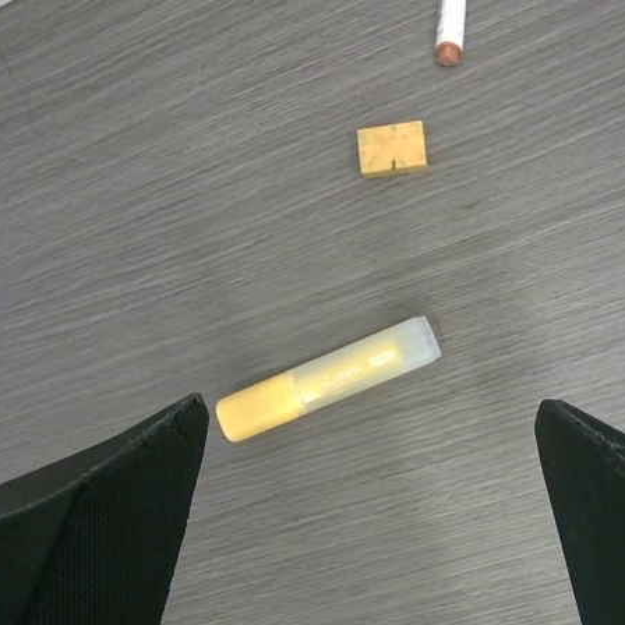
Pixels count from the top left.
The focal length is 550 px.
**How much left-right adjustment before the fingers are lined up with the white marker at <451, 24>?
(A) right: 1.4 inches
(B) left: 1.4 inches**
(A) right: 1.4 inches

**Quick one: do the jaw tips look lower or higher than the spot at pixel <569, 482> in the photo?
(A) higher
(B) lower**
(A) higher

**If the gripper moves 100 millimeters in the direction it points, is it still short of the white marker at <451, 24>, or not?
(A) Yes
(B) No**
(A) Yes

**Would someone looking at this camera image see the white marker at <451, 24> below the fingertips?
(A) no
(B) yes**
(A) no

